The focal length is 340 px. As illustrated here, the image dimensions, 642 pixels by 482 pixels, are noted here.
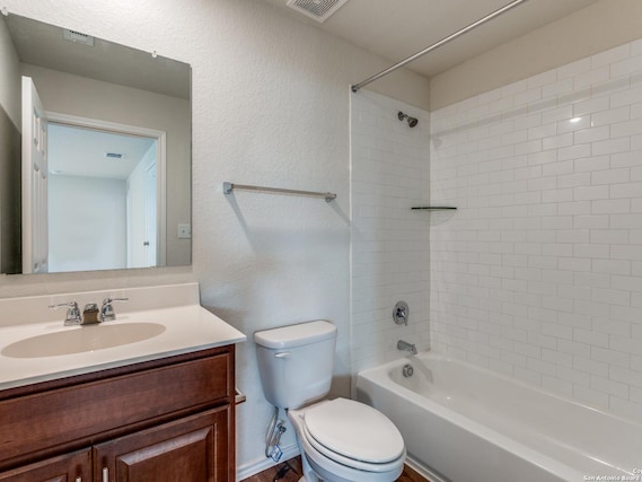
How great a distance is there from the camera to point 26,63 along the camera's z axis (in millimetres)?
1212

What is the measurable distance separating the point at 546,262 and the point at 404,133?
3.89 ft

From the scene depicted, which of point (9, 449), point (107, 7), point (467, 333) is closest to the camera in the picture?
point (9, 449)

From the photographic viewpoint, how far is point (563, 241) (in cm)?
185

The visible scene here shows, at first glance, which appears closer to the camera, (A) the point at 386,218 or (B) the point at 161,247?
(B) the point at 161,247

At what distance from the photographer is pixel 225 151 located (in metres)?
1.61

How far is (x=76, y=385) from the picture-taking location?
0.85 metres

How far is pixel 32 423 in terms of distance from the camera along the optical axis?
31.5 inches

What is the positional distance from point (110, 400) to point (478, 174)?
2256 millimetres

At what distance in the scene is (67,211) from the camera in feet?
4.21

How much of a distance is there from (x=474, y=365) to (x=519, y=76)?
183 centimetres

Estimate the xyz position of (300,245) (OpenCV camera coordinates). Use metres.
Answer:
(-0.11, 0.02, 1.87)

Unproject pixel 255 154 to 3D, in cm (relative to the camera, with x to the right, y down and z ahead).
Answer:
(-33, -44, 170)

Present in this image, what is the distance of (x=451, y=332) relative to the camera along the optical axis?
7.81 feet

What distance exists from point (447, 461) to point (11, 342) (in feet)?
5.82

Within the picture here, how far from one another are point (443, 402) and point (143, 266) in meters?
2.01

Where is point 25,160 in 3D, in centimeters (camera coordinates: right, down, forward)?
(-105, -28, 119)

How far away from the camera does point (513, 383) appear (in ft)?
6.64

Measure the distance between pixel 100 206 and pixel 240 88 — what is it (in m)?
0.83

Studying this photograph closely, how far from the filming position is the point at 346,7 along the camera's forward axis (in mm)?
1745

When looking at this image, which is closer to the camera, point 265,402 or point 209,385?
point 209,385

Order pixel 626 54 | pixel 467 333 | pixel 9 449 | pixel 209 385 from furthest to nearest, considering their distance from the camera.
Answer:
pixel 467 333, pixel 626 54, pixel 209 385, pixel 9 449
